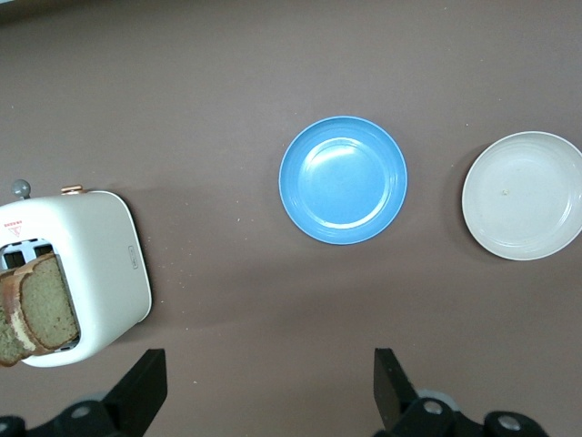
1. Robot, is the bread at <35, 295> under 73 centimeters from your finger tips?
yep
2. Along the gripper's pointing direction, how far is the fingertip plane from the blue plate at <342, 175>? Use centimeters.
40.7 centimeters
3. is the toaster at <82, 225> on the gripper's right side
nope
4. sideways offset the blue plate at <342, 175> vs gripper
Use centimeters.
8.6 centimeters right
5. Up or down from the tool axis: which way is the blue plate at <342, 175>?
up
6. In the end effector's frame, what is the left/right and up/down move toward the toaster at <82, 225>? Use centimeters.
27.0 centimeters left / 3.2 centimeters up
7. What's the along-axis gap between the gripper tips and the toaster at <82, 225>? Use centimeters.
30.1 centimeters
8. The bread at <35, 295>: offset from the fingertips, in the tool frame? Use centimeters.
29.2 centimeters left / 4.4 centimeters down / 23.9 centimeters forward
